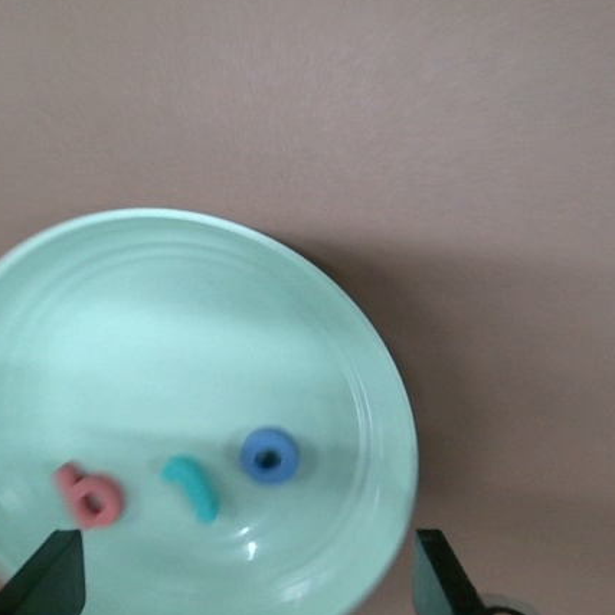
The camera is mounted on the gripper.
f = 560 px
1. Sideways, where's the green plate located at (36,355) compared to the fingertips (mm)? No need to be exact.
95 millimetres to the left
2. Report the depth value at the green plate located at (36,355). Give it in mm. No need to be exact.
235 millimetres
